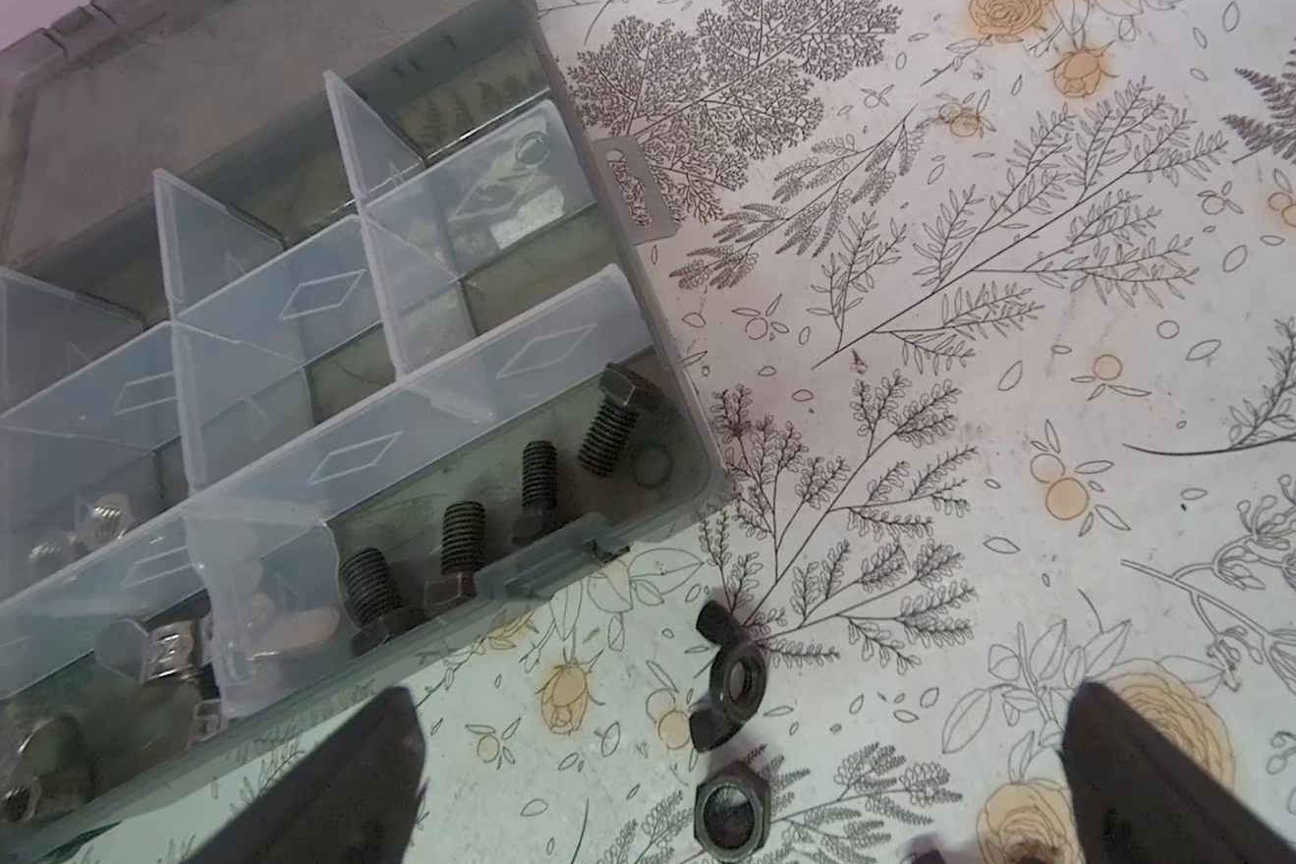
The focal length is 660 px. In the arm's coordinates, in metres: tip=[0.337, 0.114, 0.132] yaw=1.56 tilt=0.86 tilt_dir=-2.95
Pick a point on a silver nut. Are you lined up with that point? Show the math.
Silver nut: at (731, 796)
Going straight down, the gripper lands at: (824, 670)
Error right in the picture ~ -0.029 m
Error up in the picture ~ -0.032 m
Picture right, in the arm's axes = (cos(yaw), sin(yaw)) = (cos(1.56), sin(1.56)) = (0.011, 1.000)
Picture up, in the arm's axes = (-sin(yaw), cos(yaw)) = (-1.000, 0.011)
Move = error right * picture right + error up * picture up = -0.029 * (0.011, 1.000) + (-0.032) * (-1.000, 0.011) = (0.032, -0.029) m
Target = tip + move = (0.337, 0.114) + (0.032, -0.029) = (0.369, 0.085) m
Length of the move = sqrt(0.032**2 + (-0.029)**2) = 0.043 m
Lined up (within 0.02 m)? 0.043 >= 0.02, so no
